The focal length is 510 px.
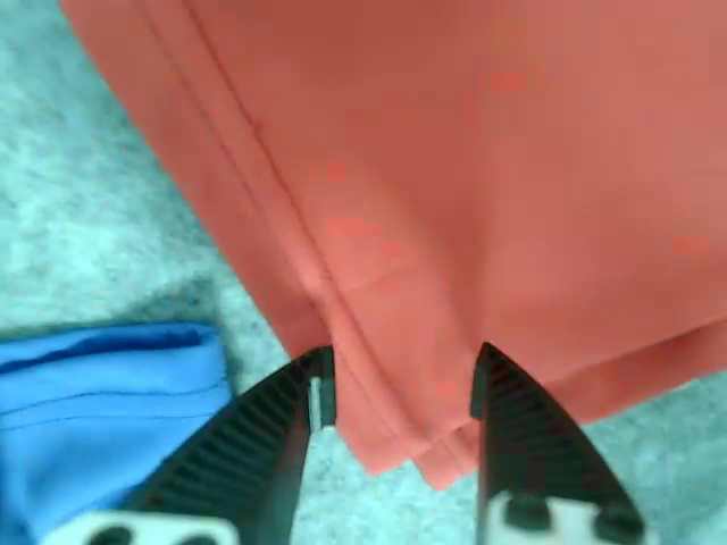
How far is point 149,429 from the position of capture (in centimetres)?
12.8

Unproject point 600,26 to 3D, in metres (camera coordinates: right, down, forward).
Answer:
(0.049, -0.051, 0.106)

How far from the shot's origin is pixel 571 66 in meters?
0.110

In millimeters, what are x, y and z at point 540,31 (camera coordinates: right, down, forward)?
(37, -50, 106)

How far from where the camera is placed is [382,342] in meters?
0.123

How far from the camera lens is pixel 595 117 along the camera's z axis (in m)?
0.116

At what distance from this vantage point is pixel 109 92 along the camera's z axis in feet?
0.333

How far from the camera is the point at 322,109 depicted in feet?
0.350

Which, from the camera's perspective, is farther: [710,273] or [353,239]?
[710,273]

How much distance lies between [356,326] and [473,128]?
5.2 cm

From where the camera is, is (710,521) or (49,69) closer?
(49,69)

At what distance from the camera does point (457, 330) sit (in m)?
0.126

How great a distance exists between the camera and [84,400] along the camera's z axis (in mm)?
130

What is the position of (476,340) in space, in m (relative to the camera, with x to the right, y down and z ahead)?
(0.029, 0.017, 0.129)

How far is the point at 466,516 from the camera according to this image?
187mm

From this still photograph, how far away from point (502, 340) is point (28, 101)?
11.7 cm

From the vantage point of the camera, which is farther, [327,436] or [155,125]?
[327,436]

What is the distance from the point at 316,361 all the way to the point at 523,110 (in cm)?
7.2

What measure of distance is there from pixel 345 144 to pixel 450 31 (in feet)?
0.100

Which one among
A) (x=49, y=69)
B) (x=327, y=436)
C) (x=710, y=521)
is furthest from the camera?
(x=710, y=521)

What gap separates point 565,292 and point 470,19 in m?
0.068

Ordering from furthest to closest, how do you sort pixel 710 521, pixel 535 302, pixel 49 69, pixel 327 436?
pixel 710 521 > pixel 327 436 > pixel 535 302 > pixel 49 69

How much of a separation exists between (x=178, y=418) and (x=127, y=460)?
0.80 inches
